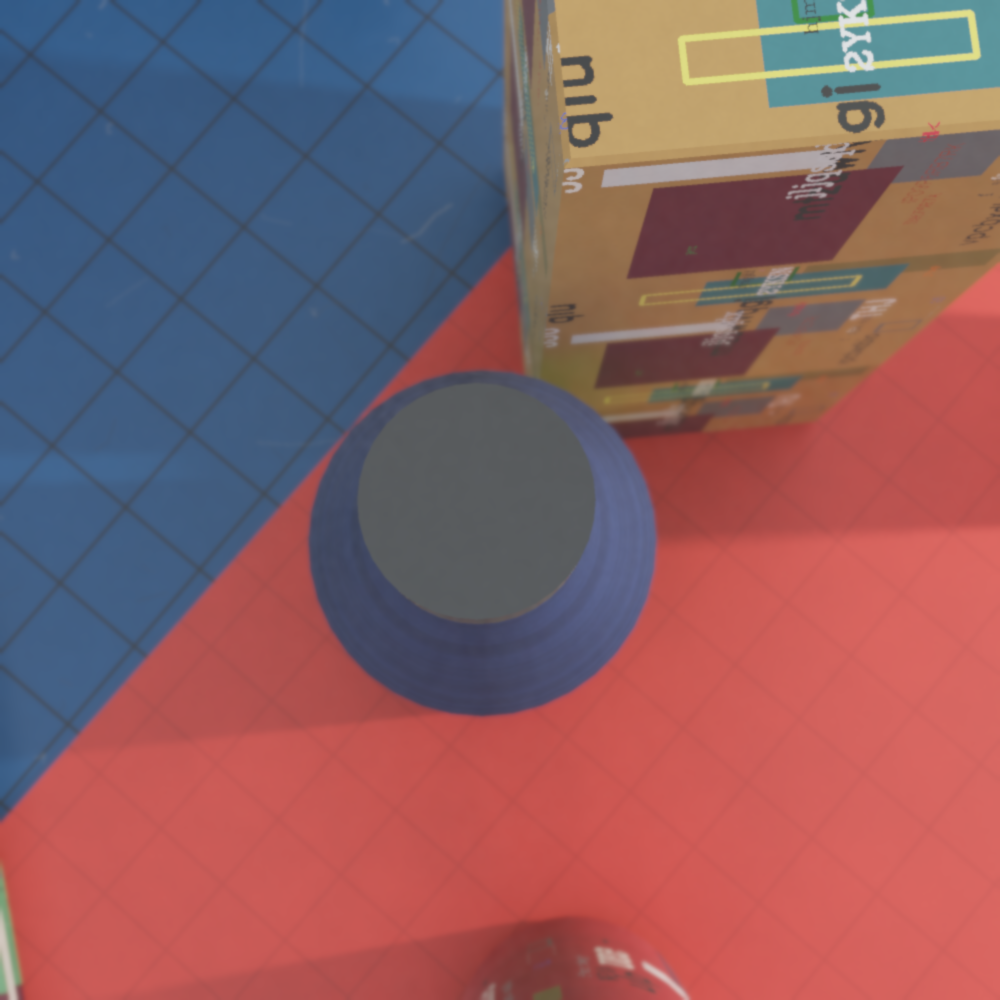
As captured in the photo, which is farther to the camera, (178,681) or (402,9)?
(402,9)

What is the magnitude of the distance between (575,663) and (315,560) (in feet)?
0.144

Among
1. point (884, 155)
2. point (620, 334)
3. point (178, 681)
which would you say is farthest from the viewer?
point (178, 681)

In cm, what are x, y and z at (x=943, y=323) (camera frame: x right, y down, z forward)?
(10.8, -4.3, 34.4)

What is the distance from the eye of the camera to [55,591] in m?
0.337

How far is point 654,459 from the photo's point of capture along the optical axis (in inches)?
13.37

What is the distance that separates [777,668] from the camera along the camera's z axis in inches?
13.11

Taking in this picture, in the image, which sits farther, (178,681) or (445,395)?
(178,681)

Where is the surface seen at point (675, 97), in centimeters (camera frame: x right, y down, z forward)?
(2.0, -4.5, 15.8)

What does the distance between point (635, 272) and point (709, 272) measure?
0.012 meters

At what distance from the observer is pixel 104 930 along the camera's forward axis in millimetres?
325

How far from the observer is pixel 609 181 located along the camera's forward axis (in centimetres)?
16.3

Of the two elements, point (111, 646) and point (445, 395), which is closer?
point (445, 395)

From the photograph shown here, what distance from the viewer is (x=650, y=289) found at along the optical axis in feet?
0.691

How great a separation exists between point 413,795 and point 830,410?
0.444 ft

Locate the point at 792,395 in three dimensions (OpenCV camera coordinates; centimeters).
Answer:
(6.3, -2.2, 30.4)

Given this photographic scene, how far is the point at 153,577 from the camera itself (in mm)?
338

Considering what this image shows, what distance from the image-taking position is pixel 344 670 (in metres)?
0.333

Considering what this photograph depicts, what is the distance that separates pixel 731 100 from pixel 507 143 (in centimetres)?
16.2

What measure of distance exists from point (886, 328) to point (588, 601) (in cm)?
8.4

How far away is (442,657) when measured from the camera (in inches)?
8.12

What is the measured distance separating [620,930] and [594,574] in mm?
138

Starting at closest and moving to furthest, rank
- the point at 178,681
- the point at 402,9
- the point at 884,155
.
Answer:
the point at 884,155 → the point at 178,681 → the point at 402,9
